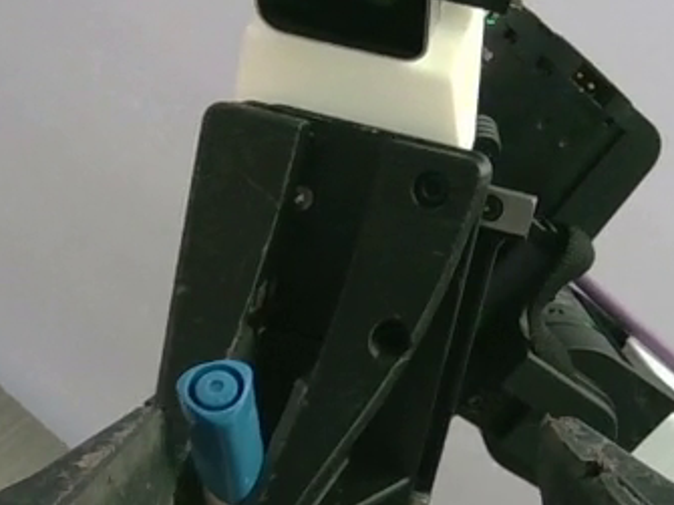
| depth of point (306, 192) | 7.8 inches. |
| viewer distance to point (208, 11) | 28.7 inches. |
| point (554, 365) z-depth | 11.0 inches. |
| 3D dist point (246, 389) to point (67, 133) | 26.2 inches. |
| point (67, 31) observed depth | 29.5 inches. |
| range delta point (67, 133) minus point (246, 389) | 24.3 inches. |
| direct distance point (554, 365)–point (306, 192) | 4.8 inches. |
| point (558, 461) distance to camera | 5.0 inches. |
